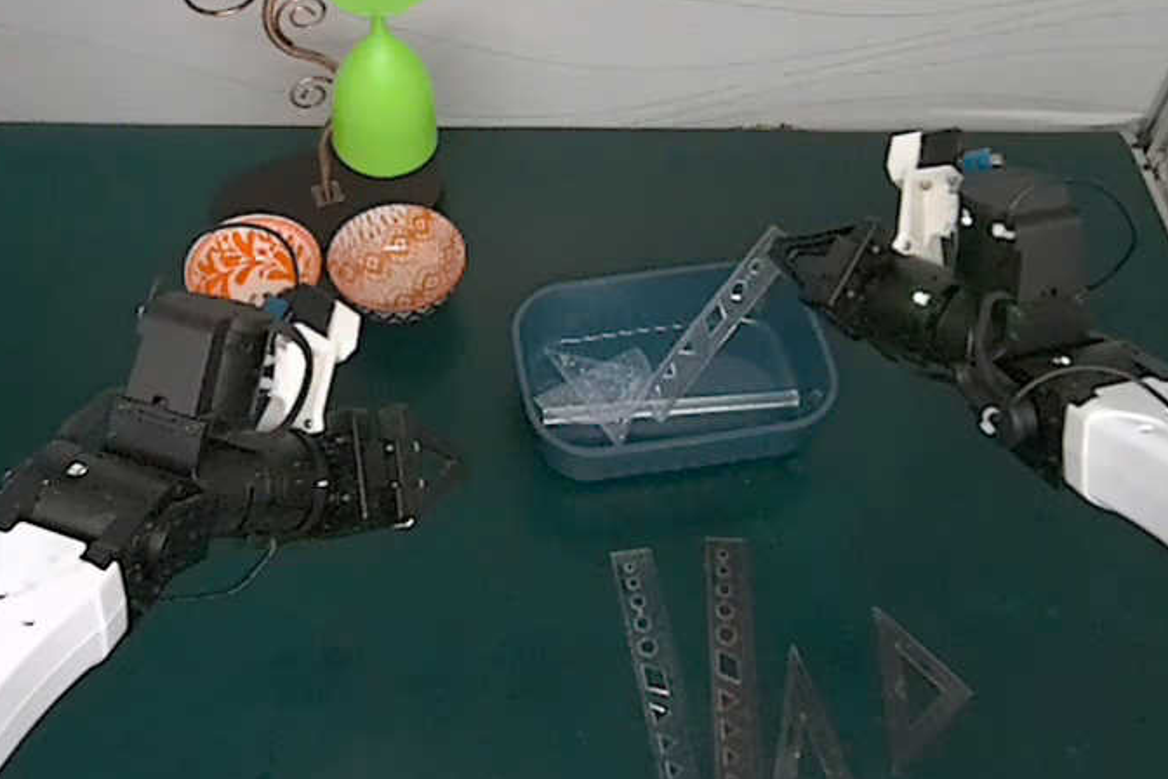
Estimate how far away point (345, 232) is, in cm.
109.8
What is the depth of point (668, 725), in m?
0.875
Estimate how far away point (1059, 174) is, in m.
1.223
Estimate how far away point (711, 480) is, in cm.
100.5
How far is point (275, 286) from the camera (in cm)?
110.4
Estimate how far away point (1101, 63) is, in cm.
121.4
